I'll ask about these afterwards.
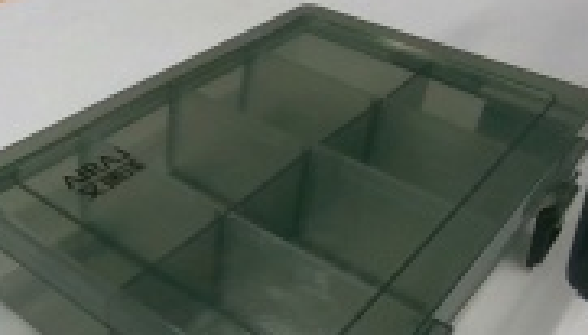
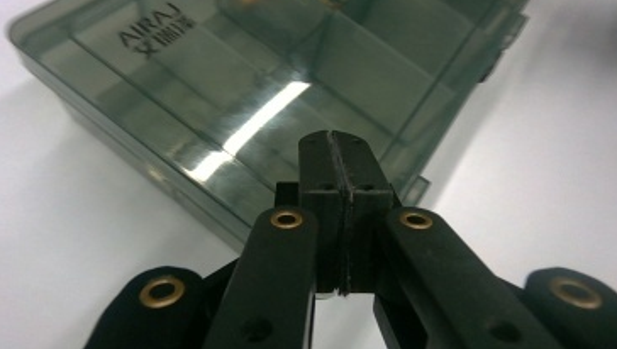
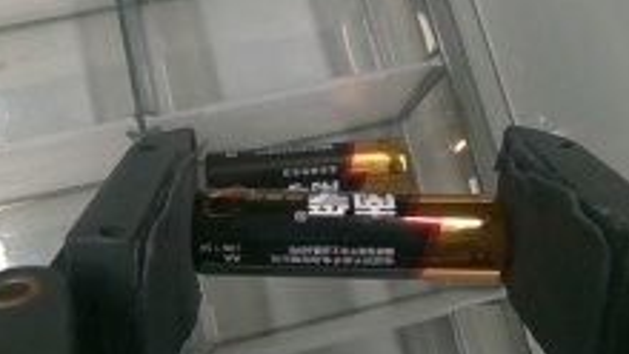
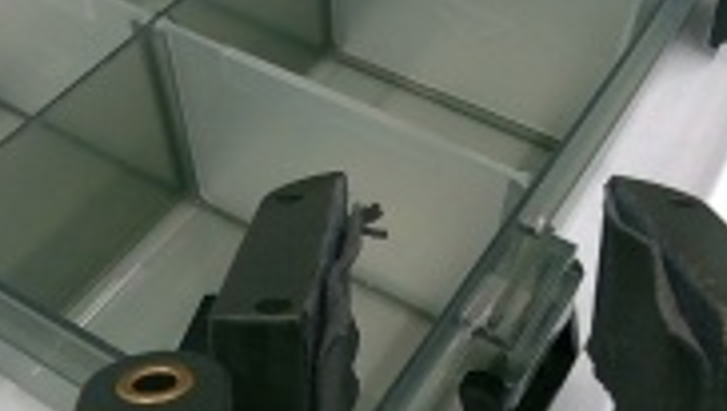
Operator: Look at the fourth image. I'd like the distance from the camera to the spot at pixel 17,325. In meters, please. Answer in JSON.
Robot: {"answer_m": 0.105}
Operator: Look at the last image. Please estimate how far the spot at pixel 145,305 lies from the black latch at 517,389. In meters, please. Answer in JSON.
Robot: {"answer_m": 0.072}
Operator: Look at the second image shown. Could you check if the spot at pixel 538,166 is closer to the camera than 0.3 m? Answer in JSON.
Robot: {"answer": true}
